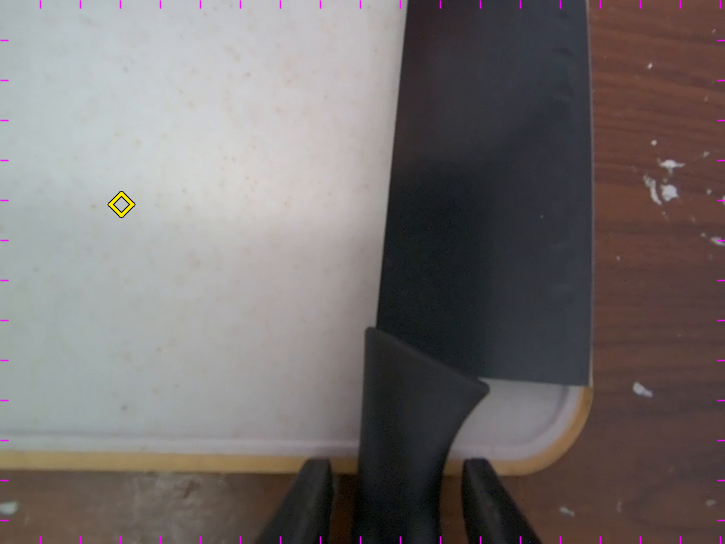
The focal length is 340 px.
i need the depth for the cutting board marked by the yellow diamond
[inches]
4.0 in
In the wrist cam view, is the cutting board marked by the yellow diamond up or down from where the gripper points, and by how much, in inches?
2.3 in up
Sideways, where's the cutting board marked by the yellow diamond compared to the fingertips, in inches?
3.1 in left
